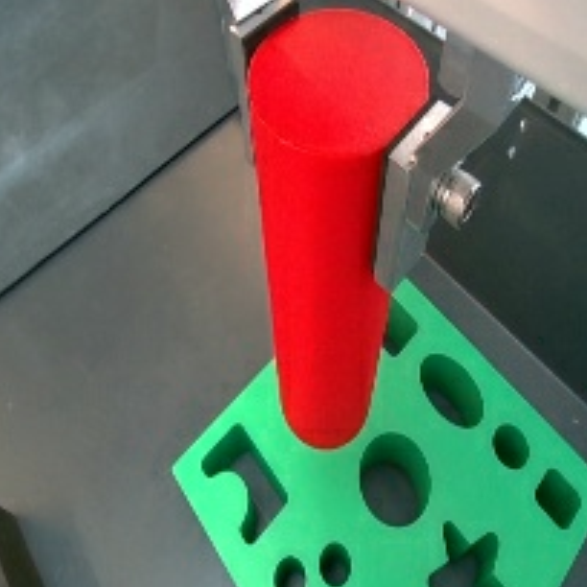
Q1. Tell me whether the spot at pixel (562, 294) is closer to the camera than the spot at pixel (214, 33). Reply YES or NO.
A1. YES

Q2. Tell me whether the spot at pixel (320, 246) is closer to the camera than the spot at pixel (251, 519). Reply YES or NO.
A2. YES

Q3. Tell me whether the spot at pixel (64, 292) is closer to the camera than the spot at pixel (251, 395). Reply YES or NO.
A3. NO

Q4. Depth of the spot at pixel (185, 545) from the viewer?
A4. 0.36m

